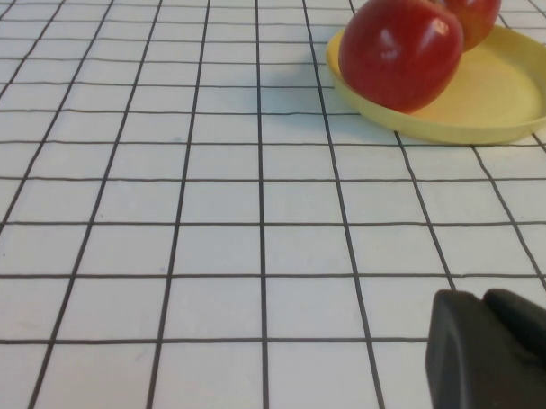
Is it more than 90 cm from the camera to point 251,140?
No
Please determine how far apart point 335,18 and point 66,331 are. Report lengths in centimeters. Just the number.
38.9
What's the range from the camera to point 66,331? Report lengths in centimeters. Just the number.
25.8
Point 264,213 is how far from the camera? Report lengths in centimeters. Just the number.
32.0
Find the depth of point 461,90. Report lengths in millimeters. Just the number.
420
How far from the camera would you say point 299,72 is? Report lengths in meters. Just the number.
0.447
